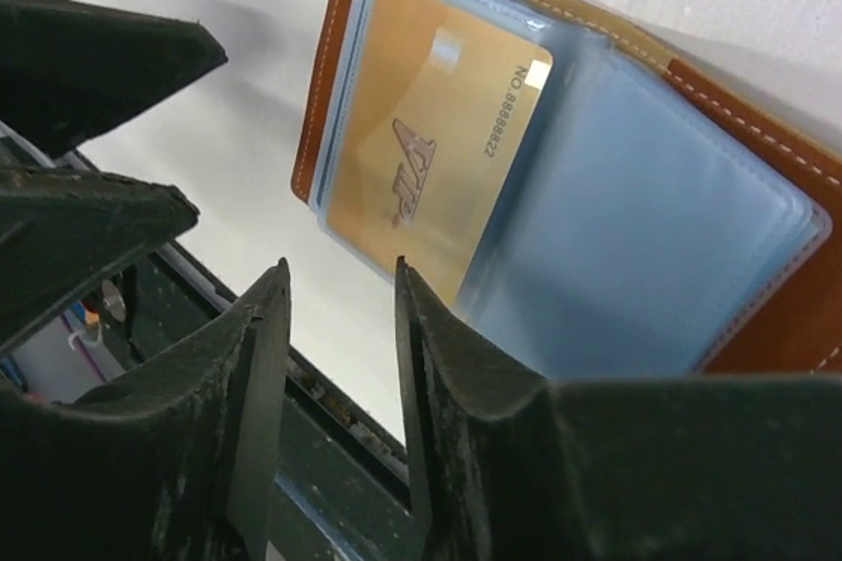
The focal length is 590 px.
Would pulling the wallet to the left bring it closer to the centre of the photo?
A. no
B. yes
B
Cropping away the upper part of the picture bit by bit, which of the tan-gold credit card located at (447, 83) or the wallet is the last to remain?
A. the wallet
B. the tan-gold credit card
A
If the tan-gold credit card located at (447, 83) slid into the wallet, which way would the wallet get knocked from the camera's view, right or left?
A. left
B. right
B
